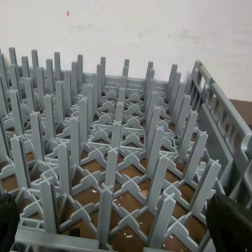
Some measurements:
Question: In the photo, does the grey dish rack @ (93, 140) appear to the left of the hand?
Answer: yes

Question: If I'm looking through this camera, how far away is the grey dish rack @ (93, 140)?
Answer: Maybe 37.4cm.

